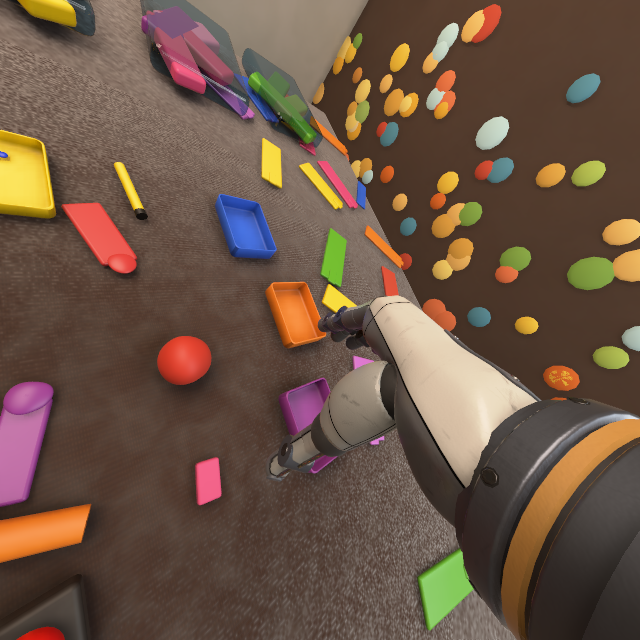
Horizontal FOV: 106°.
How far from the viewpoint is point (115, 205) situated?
405mm

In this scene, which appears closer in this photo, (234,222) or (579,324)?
(234,222)

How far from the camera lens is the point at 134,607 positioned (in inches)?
9.97

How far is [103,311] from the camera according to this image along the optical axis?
338 mm

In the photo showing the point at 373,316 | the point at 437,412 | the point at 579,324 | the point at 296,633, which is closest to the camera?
the point at 437,412

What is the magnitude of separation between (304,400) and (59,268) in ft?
1.399

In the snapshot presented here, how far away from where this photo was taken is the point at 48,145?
1.246 feet

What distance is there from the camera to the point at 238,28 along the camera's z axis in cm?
120.5

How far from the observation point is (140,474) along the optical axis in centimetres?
29.5

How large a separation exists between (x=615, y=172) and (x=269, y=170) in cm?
111.5

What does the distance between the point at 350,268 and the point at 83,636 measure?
780 mm

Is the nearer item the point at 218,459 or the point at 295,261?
the point at 218,459

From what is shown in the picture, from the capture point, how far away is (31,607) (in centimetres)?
20.5

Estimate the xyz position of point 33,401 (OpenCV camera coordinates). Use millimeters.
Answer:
(-311, 88, 258)

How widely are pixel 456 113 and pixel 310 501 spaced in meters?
1.533

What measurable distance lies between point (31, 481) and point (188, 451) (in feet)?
0.472

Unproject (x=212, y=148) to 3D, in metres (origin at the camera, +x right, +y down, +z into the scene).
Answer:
(-0.273, -0.436, 0.604)

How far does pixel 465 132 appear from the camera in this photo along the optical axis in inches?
41.33

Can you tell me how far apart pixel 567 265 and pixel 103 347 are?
135.2cm

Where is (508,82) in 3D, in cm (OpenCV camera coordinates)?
(73.8, -92.9, 93.0)

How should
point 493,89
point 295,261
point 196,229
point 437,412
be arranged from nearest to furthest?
1. point 437,412
2. point 196,229
3. point 295,261
4. point 493,89

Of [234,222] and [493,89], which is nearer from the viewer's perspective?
[234,222]

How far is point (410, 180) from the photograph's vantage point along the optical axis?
4.086 feet
